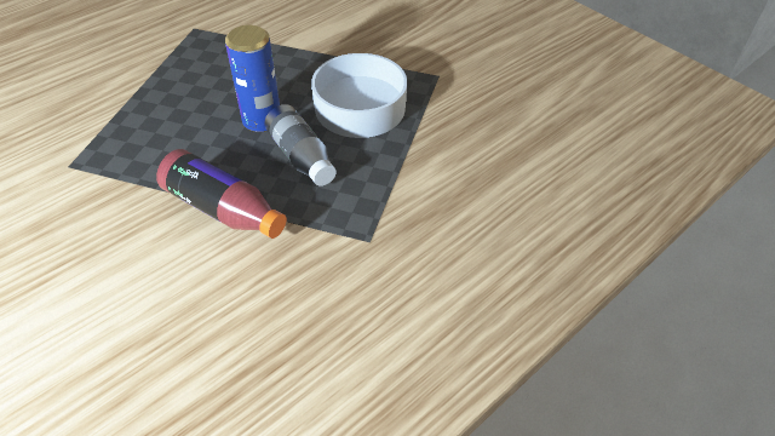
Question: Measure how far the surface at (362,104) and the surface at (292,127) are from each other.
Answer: 13 centimetres

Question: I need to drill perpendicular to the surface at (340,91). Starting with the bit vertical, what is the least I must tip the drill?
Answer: 0°

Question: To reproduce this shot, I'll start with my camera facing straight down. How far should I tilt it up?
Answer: 41°

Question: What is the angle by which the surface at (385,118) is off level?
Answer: 89°

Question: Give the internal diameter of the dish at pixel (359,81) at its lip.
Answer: 12 centimetres

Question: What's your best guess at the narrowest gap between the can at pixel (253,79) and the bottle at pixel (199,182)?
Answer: 10 centimetres

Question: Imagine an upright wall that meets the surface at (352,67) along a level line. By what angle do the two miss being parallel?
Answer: 1°

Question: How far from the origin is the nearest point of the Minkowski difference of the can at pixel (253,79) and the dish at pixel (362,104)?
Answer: 5 centimetres

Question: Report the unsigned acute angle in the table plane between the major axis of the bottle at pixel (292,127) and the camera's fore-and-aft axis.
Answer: 33°

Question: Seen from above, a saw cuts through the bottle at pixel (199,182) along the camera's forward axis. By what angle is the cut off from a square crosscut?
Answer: 33°

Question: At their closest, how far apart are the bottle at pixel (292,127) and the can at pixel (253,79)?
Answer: 1 centimetre

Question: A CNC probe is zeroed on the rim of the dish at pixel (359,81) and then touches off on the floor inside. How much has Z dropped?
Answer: 4 centimetres

